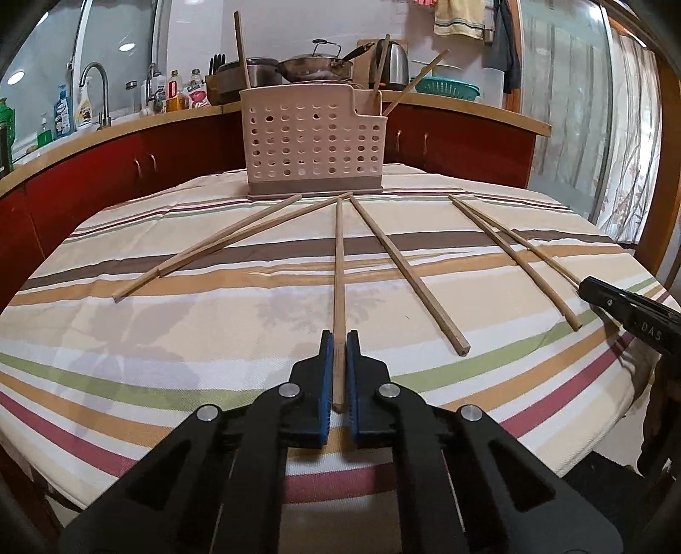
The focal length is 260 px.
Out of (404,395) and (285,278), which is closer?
(404,395)

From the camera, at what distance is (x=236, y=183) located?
0.39m

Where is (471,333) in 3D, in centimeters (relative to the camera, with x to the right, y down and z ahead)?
(7.7, 3.4, 13.8)

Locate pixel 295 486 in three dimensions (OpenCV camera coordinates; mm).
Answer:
(-17, 78, 73)

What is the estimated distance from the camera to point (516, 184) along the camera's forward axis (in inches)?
24.54

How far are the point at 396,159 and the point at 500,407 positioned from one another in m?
0.74

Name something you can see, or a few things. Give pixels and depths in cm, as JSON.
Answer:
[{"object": "striped tablecloth", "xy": [170, 324], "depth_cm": 13.8}, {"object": "kettle", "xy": [394, 64], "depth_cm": 66.8}, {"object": "pink perforated utensil basket", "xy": [313, 143], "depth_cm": 28.8}, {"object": "red kitchen counter", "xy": [447, 141], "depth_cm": 63.5}]

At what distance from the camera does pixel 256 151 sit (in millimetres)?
289

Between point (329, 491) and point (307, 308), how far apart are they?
10.4 cm

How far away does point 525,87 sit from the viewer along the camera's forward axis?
89.9 cm

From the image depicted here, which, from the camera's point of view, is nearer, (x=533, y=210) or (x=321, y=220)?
(x=321, y=220)

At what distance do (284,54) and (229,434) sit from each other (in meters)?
1.65

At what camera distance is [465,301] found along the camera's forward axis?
163mm

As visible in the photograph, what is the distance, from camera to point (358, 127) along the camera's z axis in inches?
11.26

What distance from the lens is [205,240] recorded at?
0.22 m

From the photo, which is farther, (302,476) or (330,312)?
(330,312)

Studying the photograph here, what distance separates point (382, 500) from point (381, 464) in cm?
1.5

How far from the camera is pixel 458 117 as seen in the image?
0.58 metres
